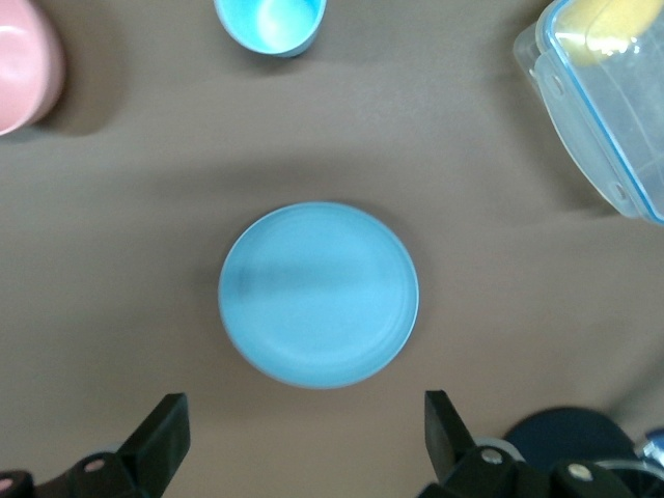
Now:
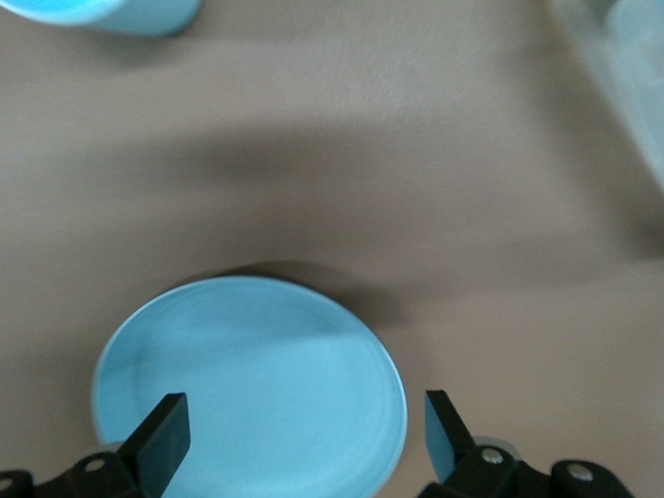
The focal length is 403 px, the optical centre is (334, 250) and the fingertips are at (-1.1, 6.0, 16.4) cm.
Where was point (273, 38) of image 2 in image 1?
[353, 62]
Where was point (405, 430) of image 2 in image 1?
[415, 316]
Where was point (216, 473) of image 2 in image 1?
[287, 349]
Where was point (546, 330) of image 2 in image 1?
[508, 254]
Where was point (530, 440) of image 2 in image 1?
[496, 332]
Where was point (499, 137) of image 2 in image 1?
[483, 128]
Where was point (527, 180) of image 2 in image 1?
[499, 155]
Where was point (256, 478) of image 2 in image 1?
[314, 352]
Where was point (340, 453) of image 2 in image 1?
[373, 333]
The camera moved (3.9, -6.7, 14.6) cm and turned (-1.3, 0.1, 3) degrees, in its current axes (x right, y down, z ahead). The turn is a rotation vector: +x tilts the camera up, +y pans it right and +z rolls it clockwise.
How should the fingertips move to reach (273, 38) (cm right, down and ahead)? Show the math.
Same point in image 1: (353, 62)
Lens distortion: small
With the camera's turn undone = (353, 62) rotated by (1.3, -0.1, -3) degrees = (342, 50)
Parallax in x = 342 − 273 = 69 px
Pixels from centre = 342 − 334 = 8 px
Depth = (focal length × move right − pixels from centre × move ahead) / parallax = (403 × 3.9 − 8 × 14.6) / 69 = (1571.7 − 116.8) / 69 = 1454.9 / 69 = 21.1 cm
Right of the camera ≈ -3.2 cm
Down from the camera ≈ -11.3 cm
Offset = (right, down, depth) − fingertips = (-3.2, -11.3, 21.1) − (-1.1, 6.0, 16.4) = (-2.1, -17.3, 4.7) cm
If I closed now, would that point be between the fingertips? no
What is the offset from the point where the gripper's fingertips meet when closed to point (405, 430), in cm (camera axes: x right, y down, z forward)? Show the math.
Same point in image 1: (415, 316)
Lens distortion: small
With the camera's turn undone = (415, 316) rotated by (1.3, -0.1, -3) degrees = (417, 302)
Parallax in y = 302 − 430 = -128 px
Pixels from centre = 302 − 250 = 52 px
Depth = (focal length × move down − pixels from centre × move ahead) / parallax = (403 × (-6.7) − 52 × 14.6) / (-128) = (-2700.1 − 759.2) / (-128) = -3459.3 / (-128) = 27.0 cm
Right of the camera = (x − centre x) × depth / focal length = (405 − 334) × 27.0 / 403 = 4.8 cm
Down from the camera = (y − centre y) × depth / focal length = (430 − 250) × 27.0 / 403 = 12.1 cm
Offset = (right, down, depth) − fingertips = (4.8, 12.1, 27.0) − (-1.1, 6.0, 16.4) = (5.9, 6.1, 10.6) cm
If I closed now, would that point be between the fingertips? no
